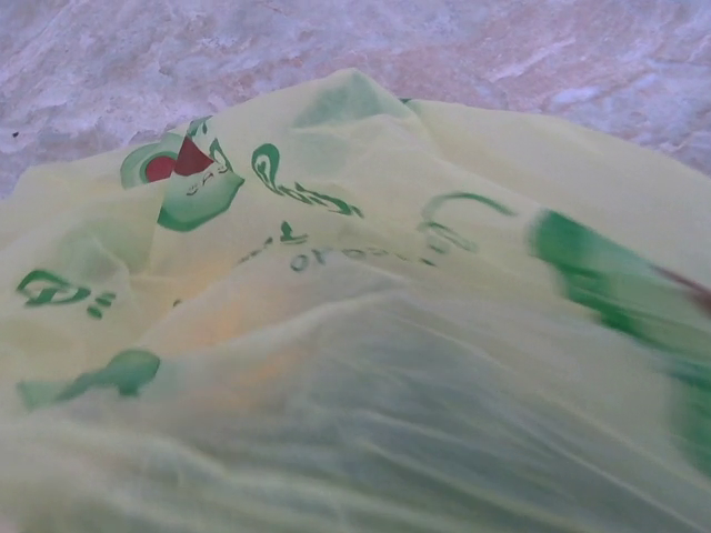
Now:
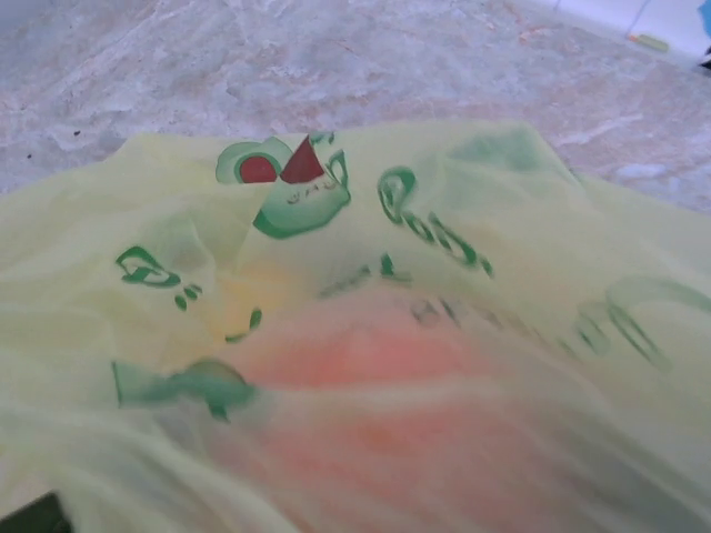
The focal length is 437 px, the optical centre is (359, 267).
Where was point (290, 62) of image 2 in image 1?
[220, 32]
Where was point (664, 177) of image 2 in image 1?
[599, 98]
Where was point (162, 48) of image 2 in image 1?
[88, 34]
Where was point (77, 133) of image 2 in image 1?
[15, 135]
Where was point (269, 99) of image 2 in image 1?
[203, 73]
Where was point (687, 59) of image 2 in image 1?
out of view
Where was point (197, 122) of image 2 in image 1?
[134, 107]
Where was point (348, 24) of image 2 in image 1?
out of view
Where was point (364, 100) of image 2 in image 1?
[298, 61]
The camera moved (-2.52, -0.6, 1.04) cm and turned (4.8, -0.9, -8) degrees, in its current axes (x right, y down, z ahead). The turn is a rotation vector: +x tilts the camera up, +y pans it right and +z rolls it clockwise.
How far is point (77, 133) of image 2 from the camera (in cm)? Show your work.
Match in image 1: (15, 135)
Lens distortion: small
Corrected for the turn = (15, 135) rotated by (-4.8, 0.9, 8) degrees = (53, 131)
Disparity in x = 53 - 77 = -24 px
Pixels from centre = 53 - 359 = -306 px
Depth = (focal length * move right - pixels from centre * move ahead) / disparity = (437 * (-2.52) - (-306) * 1.04) / (-24) = (-1101.24 - (-318.24)) / (-24) = -783 / (-24) = 32.6 cm
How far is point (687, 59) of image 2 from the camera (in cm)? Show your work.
Match in image 1: out of view, so can't triangulate
Depth ~ 37.7 cm
